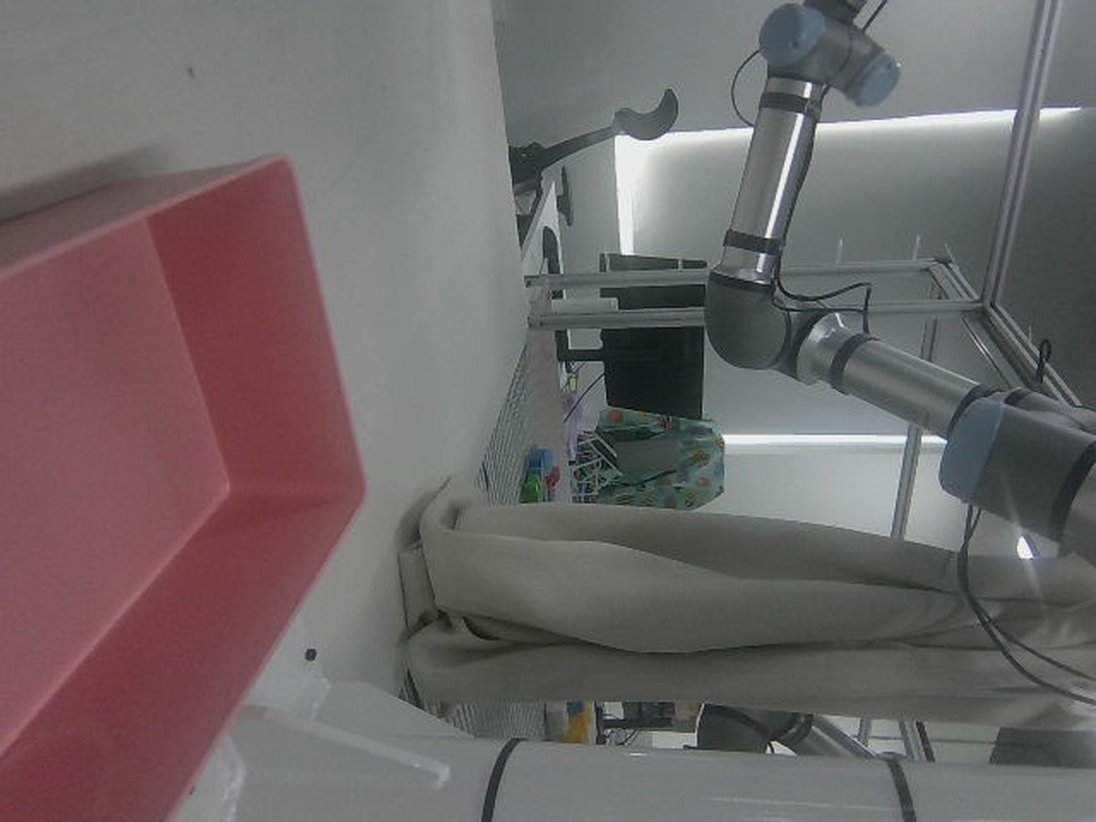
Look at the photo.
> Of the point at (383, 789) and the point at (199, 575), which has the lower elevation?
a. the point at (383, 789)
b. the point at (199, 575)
b.
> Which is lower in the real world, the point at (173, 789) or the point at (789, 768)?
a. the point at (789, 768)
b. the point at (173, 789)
b.
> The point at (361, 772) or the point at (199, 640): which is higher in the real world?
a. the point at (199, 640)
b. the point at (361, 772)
b.
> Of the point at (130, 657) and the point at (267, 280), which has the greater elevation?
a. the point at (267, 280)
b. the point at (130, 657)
a.
